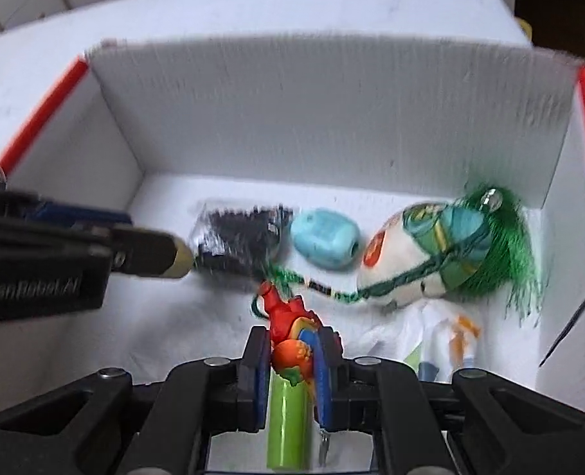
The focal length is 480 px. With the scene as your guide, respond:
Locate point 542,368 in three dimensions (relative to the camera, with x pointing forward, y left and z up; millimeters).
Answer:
(201, -119, -63)

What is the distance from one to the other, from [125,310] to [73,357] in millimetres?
44

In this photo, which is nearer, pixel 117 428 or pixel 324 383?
pixel 117 428

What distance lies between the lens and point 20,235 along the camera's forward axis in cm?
12.3

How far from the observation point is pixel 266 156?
29.3 centimetres

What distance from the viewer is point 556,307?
19.5 centimetres

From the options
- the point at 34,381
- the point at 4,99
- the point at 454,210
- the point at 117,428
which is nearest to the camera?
the point at 117,428

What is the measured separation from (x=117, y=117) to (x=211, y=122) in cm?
7.0

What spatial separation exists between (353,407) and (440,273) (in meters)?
0.12

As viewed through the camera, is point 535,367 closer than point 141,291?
Yes

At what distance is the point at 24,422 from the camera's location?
0.07 m

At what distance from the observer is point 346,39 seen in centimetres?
21.3

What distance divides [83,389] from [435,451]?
63 millimetres

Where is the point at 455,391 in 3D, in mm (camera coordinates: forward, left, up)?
(85, -31, -30)

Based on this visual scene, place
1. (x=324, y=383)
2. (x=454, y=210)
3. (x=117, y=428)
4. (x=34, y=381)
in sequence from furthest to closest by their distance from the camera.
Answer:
(x=34, y=381), (x=454, y=210), (x=324, y=383), (x=117, y=428)

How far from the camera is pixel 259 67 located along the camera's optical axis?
24.0cm

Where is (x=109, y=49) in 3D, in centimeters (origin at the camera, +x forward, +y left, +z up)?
(25.0, 10.7, 10.9)

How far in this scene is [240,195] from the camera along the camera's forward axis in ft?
1.02

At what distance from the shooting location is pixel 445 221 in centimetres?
19.3

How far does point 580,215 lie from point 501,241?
66mm

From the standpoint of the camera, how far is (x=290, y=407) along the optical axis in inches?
8.17

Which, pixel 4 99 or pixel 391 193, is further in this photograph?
pixel 4 99

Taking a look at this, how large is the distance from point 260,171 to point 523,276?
172mm
